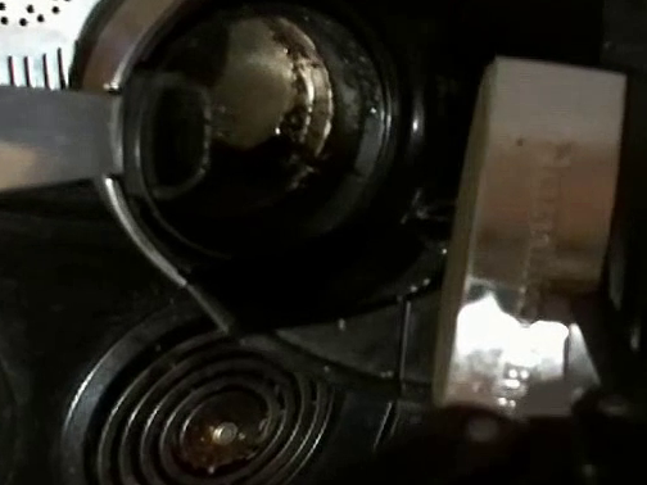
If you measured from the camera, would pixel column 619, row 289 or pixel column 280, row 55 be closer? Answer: Pixel column 619, row 289.
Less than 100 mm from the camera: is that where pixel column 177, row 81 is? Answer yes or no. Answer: No.
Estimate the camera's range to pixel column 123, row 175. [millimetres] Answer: 245 mm.
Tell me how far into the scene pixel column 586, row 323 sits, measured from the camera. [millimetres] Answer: 154 mm.
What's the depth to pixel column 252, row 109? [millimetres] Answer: 265 mm.
